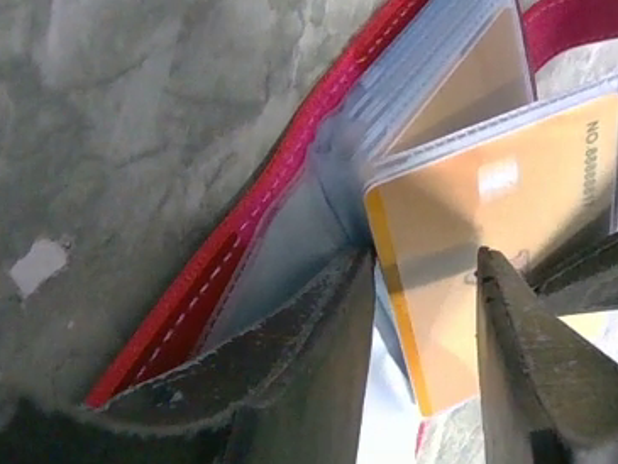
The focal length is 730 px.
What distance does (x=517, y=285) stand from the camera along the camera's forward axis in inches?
4.50

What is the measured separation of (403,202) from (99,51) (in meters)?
0.060

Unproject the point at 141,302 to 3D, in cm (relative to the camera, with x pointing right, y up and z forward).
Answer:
(-2.5, -1.0, 12.0)

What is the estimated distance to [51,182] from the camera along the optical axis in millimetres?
102

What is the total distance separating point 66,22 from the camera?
9.7 centimetres

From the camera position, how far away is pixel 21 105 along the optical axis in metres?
0.096

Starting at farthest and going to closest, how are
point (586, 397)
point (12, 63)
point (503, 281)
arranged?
1. point (503, 281)
2. point (12, 63)
3. point (586, 397)

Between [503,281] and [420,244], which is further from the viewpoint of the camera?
[420,244]

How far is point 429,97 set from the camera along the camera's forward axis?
0.451ft

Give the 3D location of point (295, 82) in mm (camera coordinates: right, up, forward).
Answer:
(-2, 27, 132)

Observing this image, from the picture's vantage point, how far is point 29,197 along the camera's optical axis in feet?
0.329

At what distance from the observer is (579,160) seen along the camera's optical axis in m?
0.143

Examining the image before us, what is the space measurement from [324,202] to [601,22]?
0.096m

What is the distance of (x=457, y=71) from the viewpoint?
0.465 ft

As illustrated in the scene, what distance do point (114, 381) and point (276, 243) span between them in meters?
0.036

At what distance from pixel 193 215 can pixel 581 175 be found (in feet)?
0.259

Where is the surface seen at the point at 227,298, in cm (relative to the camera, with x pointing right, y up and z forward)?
(-1.3, -1.1, 13.0)

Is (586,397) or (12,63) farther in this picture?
(12,63)

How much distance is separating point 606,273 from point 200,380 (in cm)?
9.8

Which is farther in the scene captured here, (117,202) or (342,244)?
(342,244)

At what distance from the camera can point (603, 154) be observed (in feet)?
0.472

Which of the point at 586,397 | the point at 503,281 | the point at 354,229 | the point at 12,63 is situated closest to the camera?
the point at 586,397

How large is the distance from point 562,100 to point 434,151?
1.07 inches
